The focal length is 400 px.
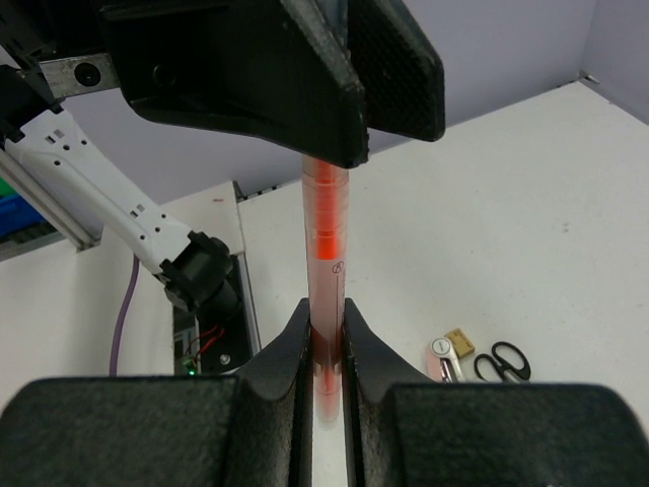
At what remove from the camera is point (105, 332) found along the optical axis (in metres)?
0.614

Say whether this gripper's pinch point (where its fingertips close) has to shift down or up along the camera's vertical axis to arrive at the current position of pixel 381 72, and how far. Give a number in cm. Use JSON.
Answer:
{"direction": "up", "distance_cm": 4.6}

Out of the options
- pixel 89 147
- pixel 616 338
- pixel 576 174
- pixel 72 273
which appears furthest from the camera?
pixel 72 273

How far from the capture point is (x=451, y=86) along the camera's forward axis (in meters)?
0.755

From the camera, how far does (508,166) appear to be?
2.164ft

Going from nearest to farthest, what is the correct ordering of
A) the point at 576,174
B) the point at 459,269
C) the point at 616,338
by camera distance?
the point at 616,338
the point at 459,269
the point at 576,174

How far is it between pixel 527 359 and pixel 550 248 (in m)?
0.173

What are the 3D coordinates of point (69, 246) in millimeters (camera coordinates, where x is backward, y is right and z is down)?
(-764, -509, -7)

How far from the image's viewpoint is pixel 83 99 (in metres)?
0.609

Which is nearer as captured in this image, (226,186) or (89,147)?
(89,147)

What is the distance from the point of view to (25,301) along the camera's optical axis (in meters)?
0.693

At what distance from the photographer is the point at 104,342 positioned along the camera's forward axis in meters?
0.604

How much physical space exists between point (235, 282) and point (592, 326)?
0.478 m

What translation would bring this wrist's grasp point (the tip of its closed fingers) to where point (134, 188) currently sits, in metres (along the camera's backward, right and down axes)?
(-0.295, -0.221, -0.087)

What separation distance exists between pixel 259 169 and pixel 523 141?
48.5 cm

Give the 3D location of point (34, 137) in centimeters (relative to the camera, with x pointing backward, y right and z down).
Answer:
(-38.5, -29.1, -11.0)

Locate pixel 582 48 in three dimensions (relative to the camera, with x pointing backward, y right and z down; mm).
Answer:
(-774, 491, -396)

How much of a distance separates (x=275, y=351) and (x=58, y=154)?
41.9 centimetres

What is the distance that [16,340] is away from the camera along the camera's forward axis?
0.641m

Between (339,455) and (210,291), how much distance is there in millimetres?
243

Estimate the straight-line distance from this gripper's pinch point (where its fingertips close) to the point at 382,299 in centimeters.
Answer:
41.1

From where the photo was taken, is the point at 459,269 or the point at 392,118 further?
the point at 459,269

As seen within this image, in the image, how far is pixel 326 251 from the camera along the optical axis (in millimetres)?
93

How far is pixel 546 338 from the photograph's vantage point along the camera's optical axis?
47.0 centimetres

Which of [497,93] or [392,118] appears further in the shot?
[497,93]

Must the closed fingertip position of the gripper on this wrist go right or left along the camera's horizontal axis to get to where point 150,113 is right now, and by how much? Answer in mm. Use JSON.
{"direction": "left", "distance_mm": 46}

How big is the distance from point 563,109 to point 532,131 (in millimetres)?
85
